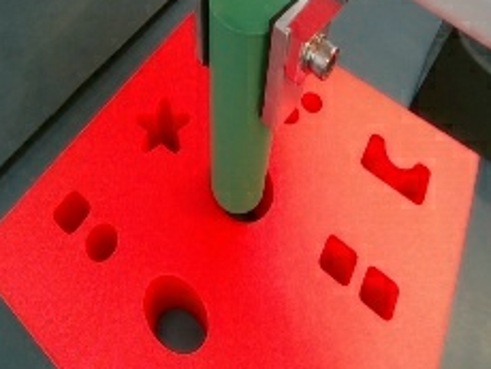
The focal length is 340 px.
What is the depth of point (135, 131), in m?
0.225
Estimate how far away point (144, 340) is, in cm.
16.7
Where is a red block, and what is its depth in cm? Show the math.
Position in the image: (338, 299)
Opposite edges: (31, 192), (455, 280)
Apparent size = sqrt((455 - 31)^2 + (280 - 192)^2) = 433 px
Physical size ≈ 25.1 cm
Distance = focal length * physical size / apparent size = 340 * 25.1 / 433 = 19.7 cm
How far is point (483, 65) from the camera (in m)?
0.254
